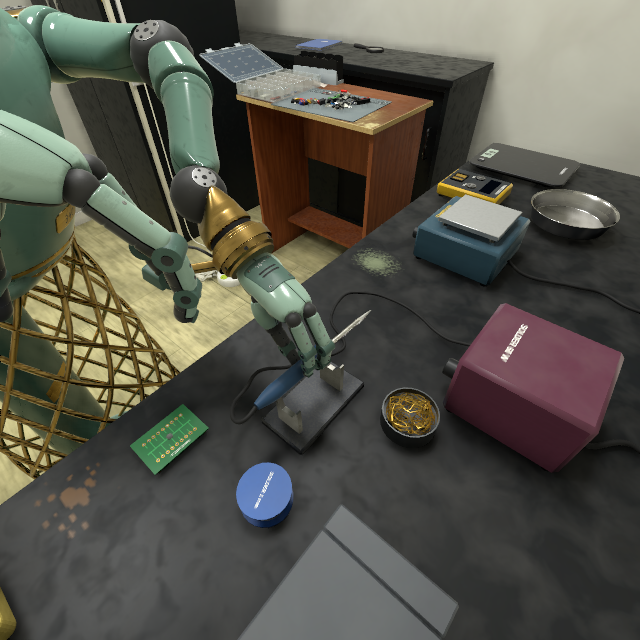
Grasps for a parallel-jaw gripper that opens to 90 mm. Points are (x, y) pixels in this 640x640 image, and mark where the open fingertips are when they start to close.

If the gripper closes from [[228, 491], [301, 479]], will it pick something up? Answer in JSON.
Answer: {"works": true}

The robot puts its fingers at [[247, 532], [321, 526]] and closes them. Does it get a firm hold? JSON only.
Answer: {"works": false, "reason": "slips"}

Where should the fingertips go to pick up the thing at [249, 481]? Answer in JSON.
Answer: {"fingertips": [[229, 513], [301, 482]]}

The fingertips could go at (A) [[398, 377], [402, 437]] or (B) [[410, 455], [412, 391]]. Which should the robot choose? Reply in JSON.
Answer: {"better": "B", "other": "finger_hits_object"}

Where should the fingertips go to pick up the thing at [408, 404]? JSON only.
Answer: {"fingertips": [[377, 403], [436, 445]]}

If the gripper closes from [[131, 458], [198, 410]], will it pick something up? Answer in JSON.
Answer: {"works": true}

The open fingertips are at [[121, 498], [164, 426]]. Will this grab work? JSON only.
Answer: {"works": false, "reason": "finger_hits_object"}

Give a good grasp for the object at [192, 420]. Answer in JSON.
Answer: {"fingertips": [[137, 466], [203, 415]]}

